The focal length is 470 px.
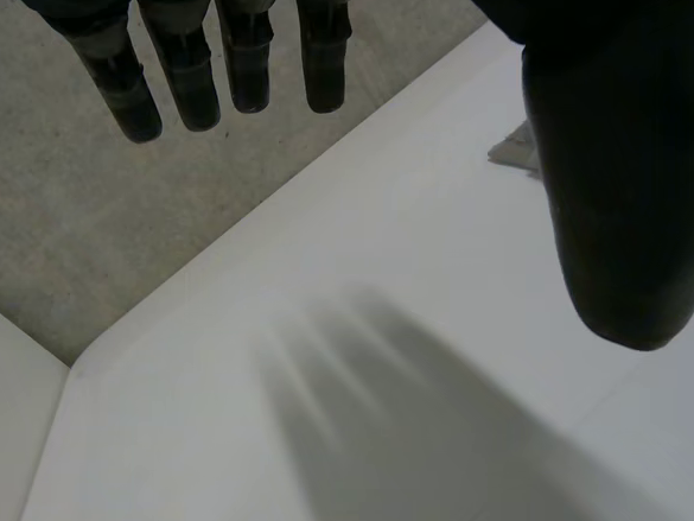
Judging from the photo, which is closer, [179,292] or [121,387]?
[121,387]

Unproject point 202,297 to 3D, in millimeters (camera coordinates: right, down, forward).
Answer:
(-159, 40, 507)

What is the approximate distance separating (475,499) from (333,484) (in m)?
0.070

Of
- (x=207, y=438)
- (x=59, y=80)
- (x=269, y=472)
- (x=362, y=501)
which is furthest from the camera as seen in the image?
(x=59, y=80)

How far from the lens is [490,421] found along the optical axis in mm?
204

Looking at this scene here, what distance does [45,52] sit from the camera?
1.681ft

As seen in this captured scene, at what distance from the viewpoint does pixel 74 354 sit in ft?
1.991

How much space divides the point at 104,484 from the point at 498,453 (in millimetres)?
288

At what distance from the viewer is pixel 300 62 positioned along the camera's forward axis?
2.040 feet

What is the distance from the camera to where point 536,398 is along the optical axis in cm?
20.1

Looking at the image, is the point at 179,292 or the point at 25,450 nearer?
the point at 25,450

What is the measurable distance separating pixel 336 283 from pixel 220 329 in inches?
4.82

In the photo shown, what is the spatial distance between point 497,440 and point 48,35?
0.604 meters

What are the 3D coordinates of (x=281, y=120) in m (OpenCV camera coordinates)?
(-0.089, -0.191, 0.633)

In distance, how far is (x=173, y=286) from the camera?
59.1 centimetres

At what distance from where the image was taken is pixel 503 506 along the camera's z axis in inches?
6.81

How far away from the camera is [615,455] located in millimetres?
167

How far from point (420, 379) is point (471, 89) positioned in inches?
15.87

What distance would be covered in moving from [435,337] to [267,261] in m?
0.261

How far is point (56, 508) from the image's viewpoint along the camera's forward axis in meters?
0.346

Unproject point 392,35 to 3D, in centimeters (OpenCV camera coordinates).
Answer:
(6.4, -32.1, 66.0)

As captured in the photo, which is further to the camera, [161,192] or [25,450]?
[161,192]

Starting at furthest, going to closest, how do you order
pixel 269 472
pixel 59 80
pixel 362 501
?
pixel 59 80 > pixel 269 472 > pixel 362 501
